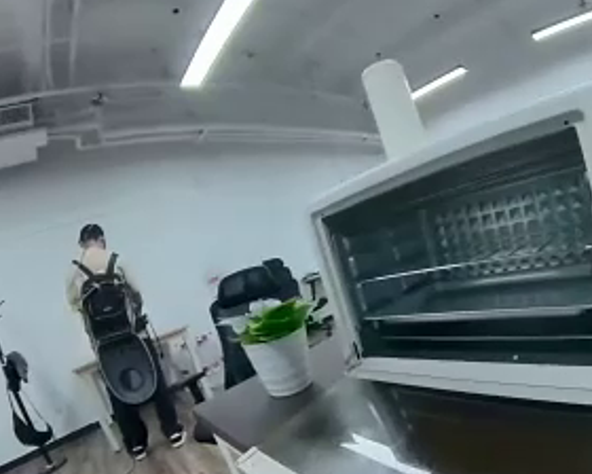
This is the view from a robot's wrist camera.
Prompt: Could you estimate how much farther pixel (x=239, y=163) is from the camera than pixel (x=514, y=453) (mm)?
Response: 4115

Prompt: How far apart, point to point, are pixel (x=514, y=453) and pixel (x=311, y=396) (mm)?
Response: 290

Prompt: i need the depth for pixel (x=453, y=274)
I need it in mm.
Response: 528

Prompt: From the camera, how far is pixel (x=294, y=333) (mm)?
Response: 452

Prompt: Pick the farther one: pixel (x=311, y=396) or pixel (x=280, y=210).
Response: pixel (x=280, y=210)

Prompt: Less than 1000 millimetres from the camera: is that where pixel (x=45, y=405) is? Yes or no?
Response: No.

